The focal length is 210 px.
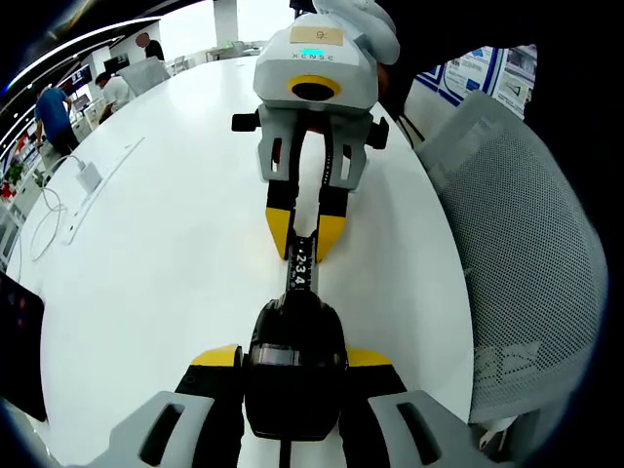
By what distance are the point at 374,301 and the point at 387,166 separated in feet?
0.70

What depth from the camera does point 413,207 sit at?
23.8cm

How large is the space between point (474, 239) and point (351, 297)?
0.683 ft

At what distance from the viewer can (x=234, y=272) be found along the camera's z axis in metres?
0.18

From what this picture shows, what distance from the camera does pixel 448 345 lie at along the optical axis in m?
0.15

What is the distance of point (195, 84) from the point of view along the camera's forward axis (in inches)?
22.83

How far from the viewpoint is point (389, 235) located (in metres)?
0.21

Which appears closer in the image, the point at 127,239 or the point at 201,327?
the point at 201,327

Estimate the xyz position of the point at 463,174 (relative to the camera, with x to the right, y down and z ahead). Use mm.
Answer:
(263, -118, 241)

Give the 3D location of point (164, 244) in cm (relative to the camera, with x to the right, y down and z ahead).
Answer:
(-14.9, -0.3, 19.3)

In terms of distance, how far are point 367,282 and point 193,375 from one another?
0.524 feet

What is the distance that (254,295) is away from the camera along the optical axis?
0.17m

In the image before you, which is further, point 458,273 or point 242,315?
point 458,273

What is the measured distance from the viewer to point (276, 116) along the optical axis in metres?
0.14

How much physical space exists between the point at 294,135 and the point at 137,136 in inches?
19.24

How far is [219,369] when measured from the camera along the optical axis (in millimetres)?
74

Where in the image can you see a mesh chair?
[507,253]

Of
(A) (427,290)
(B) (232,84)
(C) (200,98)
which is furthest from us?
(B) (232,84)
